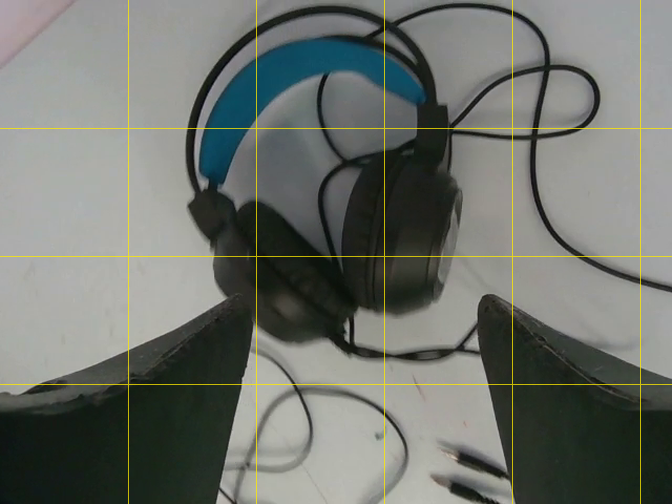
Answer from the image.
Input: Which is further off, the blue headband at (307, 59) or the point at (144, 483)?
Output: the blue headband at (307, 59)
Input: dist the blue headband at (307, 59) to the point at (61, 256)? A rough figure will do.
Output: 29 cm
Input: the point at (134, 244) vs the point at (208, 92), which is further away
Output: the point at (134, 244)
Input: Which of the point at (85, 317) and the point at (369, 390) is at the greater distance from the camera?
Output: the point at (85, 317)
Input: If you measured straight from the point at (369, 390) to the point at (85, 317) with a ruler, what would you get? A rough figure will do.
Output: 26 cm
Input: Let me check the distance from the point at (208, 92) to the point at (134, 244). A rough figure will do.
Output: 15 cm
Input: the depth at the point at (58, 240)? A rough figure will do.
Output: 42 cm
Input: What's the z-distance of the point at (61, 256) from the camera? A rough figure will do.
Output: 42 cm
